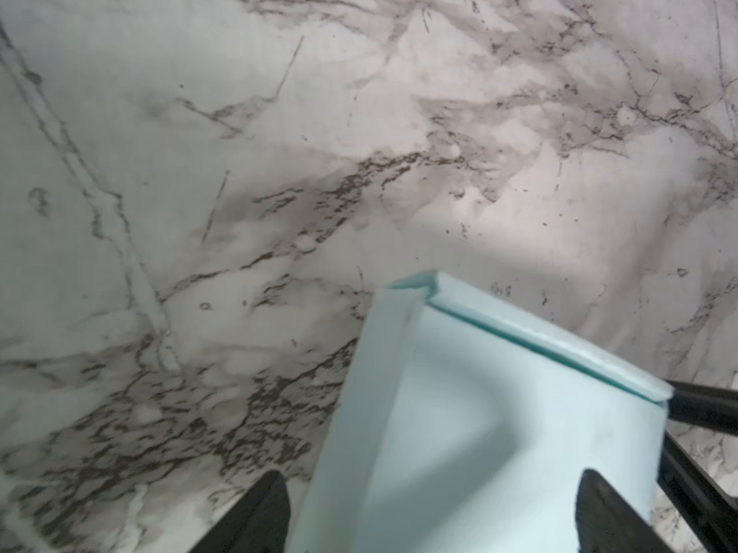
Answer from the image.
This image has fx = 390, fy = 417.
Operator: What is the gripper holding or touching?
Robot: It appears to be holding a boxy object with a folded edge.
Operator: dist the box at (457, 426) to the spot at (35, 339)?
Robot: 0.106 metres
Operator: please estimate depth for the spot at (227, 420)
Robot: 0.120 metres
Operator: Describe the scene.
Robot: A pale blue, box-like object with a folded rim sits at the bottom of the view, among dark gripper parts. Behind it is a white and grey marble-patterned surface with dark veins. Nothing else is clearly visible on the surface.
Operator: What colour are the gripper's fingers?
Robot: Black.
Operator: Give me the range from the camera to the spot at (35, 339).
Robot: 0.109 metres
